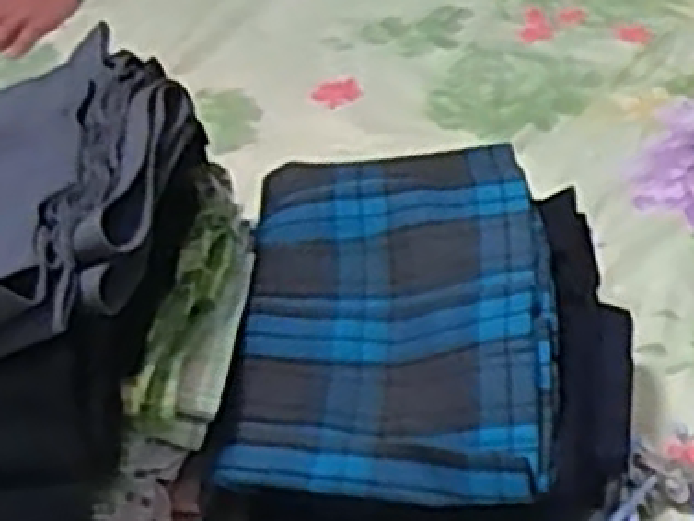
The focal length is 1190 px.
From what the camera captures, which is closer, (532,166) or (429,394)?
(429,394)

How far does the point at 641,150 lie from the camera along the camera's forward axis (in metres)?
1.02

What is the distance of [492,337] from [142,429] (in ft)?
0.69

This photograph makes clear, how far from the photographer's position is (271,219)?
0.79m

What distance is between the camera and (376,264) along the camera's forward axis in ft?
2.52

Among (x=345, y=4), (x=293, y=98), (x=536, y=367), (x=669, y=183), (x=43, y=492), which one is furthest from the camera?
(x=345, y=4)

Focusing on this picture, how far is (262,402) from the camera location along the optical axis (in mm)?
697

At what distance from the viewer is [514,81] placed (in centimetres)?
113.8

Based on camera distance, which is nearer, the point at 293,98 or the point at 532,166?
the point at 532,166

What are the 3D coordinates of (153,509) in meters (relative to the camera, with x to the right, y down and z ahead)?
(-0.104, 0.134, 0.639)

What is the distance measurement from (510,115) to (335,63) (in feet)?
0.69

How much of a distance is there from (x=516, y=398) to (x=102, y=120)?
277 mm

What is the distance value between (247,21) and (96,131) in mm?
670

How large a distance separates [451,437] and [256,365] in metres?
0.13

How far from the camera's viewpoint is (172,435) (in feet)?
2.14

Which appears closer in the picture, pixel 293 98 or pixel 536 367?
pixel 536 367

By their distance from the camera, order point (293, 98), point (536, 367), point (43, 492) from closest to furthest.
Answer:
point (43, 492) → point (536, 367) → point (293, 98)

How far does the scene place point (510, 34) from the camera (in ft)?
3.95

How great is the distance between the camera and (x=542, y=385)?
67.6cm

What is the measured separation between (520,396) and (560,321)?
0.08 m

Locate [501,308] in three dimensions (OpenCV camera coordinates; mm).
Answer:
(92, 29, 706)

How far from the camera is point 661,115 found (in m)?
1.06

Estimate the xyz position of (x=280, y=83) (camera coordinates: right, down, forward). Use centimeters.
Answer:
(-6.5, -17.3, 118.9)
